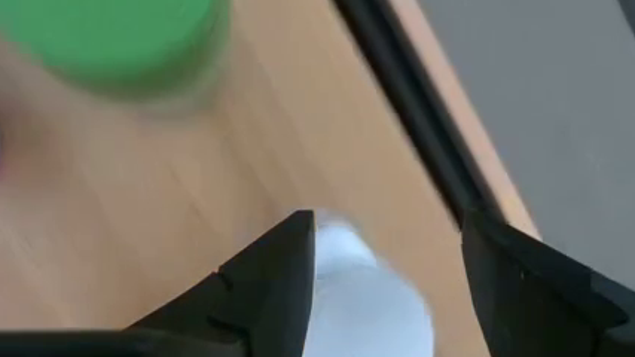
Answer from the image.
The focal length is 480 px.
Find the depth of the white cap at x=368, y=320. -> 4.6 in
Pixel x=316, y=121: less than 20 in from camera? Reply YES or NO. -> YES
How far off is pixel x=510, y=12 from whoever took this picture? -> 43.7 in
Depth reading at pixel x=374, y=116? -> 7.9 in
